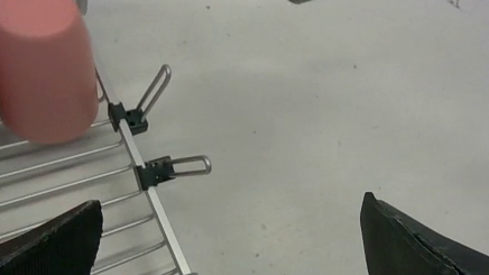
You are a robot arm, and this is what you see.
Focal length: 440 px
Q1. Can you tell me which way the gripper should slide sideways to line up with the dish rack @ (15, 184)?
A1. left

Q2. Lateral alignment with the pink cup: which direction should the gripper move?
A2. left

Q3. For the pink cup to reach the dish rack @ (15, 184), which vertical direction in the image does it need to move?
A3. down

